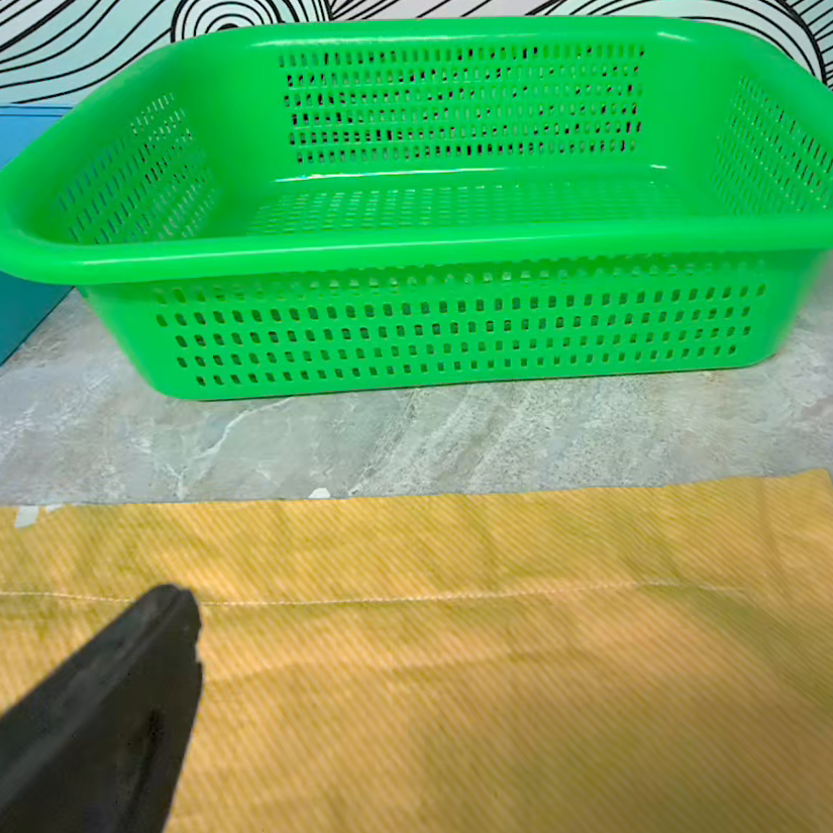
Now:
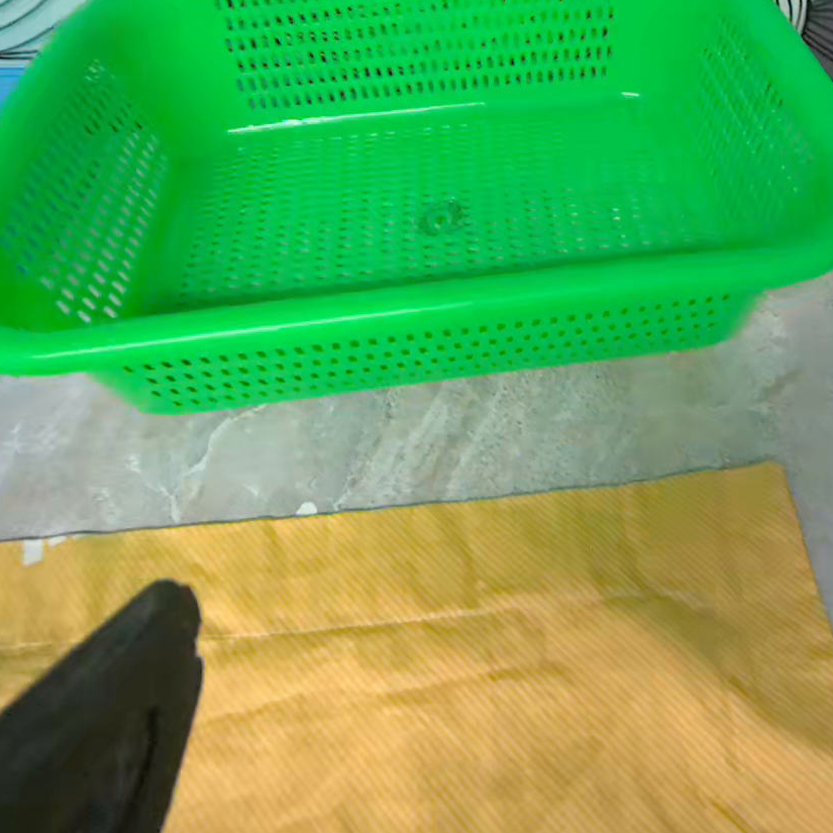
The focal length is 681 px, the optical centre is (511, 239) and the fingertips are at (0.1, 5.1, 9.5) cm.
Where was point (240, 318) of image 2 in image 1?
[279, 243]
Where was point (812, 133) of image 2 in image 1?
out of view
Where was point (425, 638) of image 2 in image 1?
[440, 616]
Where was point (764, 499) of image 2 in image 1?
[812, 503]
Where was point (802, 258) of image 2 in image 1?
out of view
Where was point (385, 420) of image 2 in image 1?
[407, 419]
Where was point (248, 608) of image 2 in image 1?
[248, 578]
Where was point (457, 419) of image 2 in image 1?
[482, 421]
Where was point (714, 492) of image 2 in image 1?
[756, 495]
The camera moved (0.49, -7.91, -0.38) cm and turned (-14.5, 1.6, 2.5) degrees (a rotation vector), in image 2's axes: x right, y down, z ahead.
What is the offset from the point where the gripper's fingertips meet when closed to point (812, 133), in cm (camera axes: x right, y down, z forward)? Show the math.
In image 1: out of view, so can't triangulate
Depth ≈ 30.3 cm
Right of the camera ≈ 13.4 cm
Down from the camera ≈ -4.4 cm
Offset = (right, down, depth) - fingertips = (13.4, -4.4, 30.3) - (0.1, 5.1, 9.5) = (13.3, -9.5, 20.8) cm
Would closing now pinch that exact spot? no
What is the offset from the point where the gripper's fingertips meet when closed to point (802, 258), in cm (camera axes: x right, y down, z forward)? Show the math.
In image 1: out of view, so can't triangulate
Depth ≈ 25.0 cm
Right of the camera = (x - centre x) × depth / focal length = (802 - 511) × 25.0 / 681 = 10.7 cm
Down from the camera = (y - centre y) × depth / focal length = (258 - 239) × 25.0 / 681 = 0.7 cm
Offset = (right, down, depth) - fingertips = (10.7, 0.7, 25.0) - (0.1, 5.1, 9.5) = (10.6, -4.4, 15.5) cm
Would closing now pinch that exact spot? no
